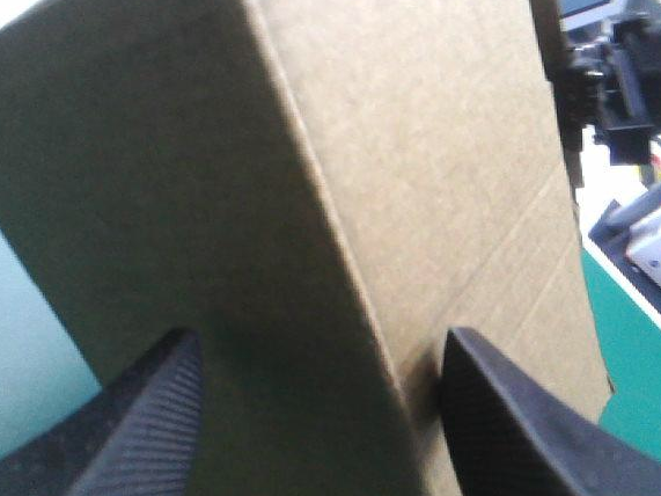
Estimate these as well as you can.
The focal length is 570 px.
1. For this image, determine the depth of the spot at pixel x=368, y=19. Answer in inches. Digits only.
4.3
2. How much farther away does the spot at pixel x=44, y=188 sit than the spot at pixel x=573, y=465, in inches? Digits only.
2.3
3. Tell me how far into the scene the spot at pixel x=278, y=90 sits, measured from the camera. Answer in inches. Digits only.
3.5
